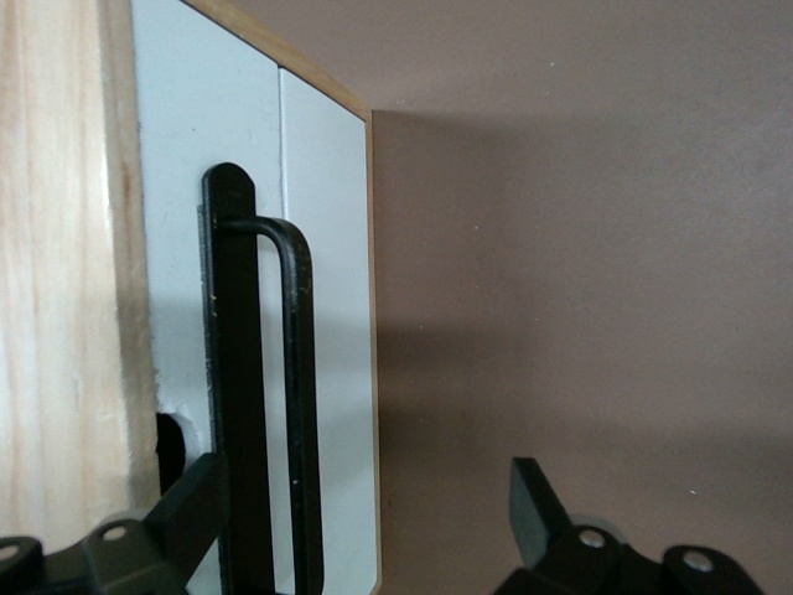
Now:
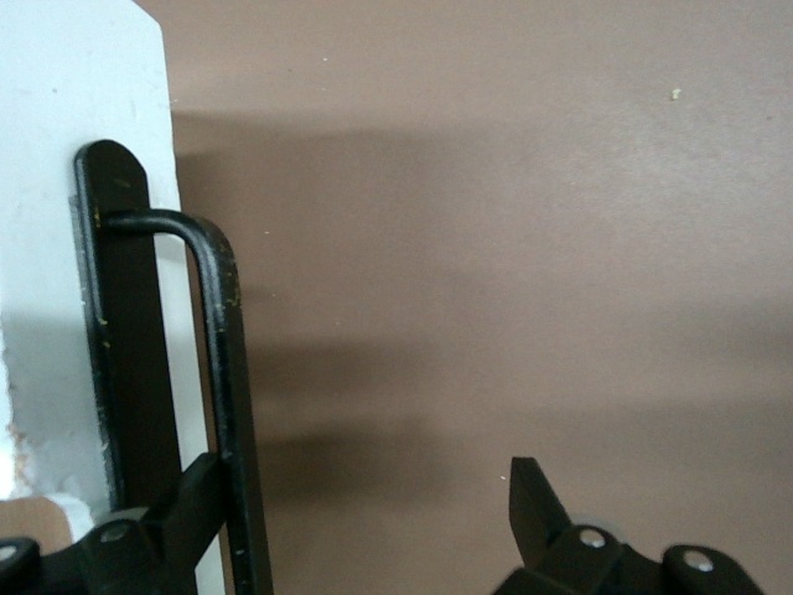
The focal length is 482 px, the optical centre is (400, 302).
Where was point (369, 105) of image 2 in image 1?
[593, 110]
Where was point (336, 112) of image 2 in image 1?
[558, 115]
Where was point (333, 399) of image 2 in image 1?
[524, 390]
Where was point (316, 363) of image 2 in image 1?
[511, 354]
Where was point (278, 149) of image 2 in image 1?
[495, 149]
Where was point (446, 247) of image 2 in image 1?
[659, 254]
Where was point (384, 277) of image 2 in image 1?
[590, 278]
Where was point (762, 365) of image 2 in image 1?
out of view
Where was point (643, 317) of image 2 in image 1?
out of view
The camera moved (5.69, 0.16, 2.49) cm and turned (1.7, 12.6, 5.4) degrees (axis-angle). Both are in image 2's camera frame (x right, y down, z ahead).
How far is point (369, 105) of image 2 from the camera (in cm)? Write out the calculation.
Match in image 1: (593, 110)
Lens distortion: small
Corrected for the turn = (593, 110) rotated by (-1.7, -12.6, -5.4) degrees = (460, 125)
Parallax in x = 460 - 369 = 91 px
Pixels from centre = 460 - 400 = 60 px
Depth = (focal length · move right - pixels from centre · move ahead) / parallax = (482 · 5.69 - 60 · 2.49) / 91 = (2742.58 - 149.4) / 91 = 2593.18 / 91 = 28.5 cm
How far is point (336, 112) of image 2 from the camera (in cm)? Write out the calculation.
Match in image 1: (558, 115)
Lens distortion: small
Corrected for the turn = (558, 115) rotated by (-1.7, -12.6, -5.4) degrees = (430, 130)
Parallax in x = 430 - 336 = 94 px
Pixels from centre = 430 - 400 = 30 px
Depth = (focal length · move right - pixels from centre · move ahead) / parallax = (482 · 5.69 - 30 · 2.49) / 94 = (2742.58 - 74.7) / 94 = 2667.88 / 94 = 28.4 cm
